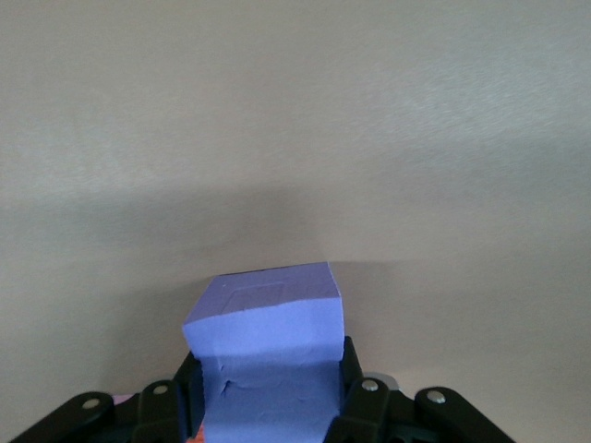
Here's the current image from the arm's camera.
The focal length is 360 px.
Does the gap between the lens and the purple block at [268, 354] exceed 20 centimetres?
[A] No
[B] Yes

A

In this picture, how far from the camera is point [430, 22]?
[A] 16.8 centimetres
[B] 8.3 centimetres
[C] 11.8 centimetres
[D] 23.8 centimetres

A

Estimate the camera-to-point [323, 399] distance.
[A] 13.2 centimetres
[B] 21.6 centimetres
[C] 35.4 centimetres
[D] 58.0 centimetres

A

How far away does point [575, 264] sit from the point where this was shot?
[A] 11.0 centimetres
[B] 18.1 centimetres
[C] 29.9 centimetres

B

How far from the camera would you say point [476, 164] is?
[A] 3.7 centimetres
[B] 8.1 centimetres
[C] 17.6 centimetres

C

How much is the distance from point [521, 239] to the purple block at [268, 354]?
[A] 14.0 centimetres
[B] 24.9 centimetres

A

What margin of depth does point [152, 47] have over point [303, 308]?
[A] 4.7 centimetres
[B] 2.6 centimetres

A

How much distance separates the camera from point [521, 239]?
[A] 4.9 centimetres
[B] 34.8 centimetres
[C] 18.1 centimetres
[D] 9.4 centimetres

C

